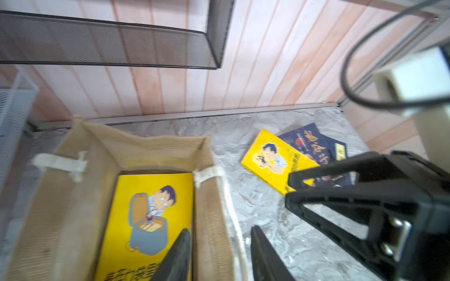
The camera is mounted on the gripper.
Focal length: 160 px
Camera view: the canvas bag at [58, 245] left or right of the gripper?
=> left
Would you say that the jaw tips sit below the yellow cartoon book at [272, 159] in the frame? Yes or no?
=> yes
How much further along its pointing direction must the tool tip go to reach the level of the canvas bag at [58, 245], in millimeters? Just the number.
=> 41
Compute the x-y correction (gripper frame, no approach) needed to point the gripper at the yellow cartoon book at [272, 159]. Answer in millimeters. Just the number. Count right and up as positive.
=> [162, -177]
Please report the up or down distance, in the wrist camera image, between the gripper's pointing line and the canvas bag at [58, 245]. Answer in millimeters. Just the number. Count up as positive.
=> -77
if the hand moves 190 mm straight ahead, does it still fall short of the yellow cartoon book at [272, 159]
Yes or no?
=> yes
